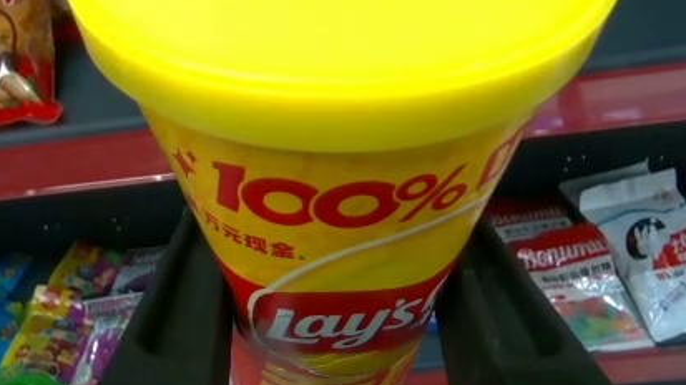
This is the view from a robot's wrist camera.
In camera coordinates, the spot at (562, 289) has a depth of 71 centimeters.
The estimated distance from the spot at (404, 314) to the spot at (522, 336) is 2 centimeters.
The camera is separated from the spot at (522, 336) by 8 centimeters.
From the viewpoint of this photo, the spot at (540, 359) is 8 centimeters away.
